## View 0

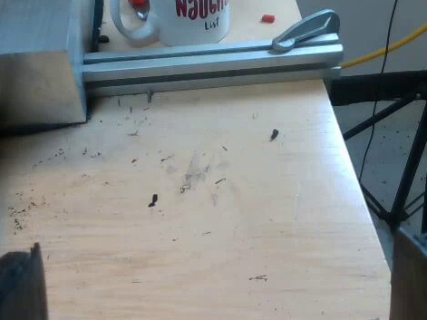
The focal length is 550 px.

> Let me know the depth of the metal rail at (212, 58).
approx. 50.8cm
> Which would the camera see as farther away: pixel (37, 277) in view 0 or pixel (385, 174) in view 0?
pixel (385, 174) in view 0
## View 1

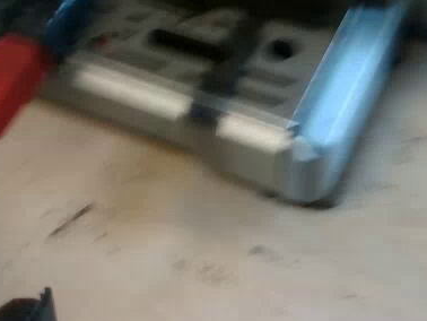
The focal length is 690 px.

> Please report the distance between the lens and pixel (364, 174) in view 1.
approx. 42.8cm
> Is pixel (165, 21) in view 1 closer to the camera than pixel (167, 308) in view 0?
nope
